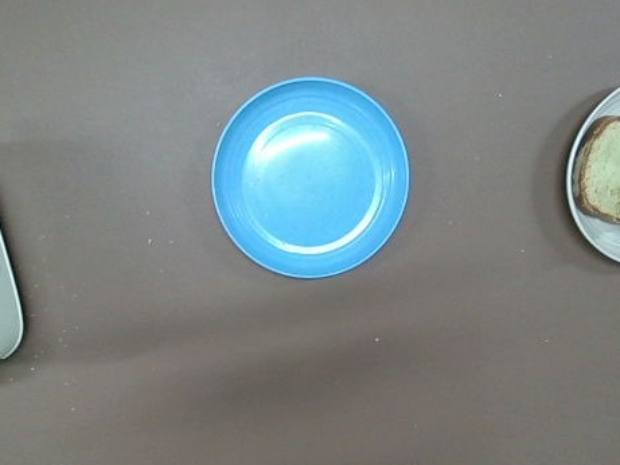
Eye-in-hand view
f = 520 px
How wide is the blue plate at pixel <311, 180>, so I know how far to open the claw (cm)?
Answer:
Approximately 19.9 centimetres.
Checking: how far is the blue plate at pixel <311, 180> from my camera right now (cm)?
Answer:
Approximately 54.0 centimetres.
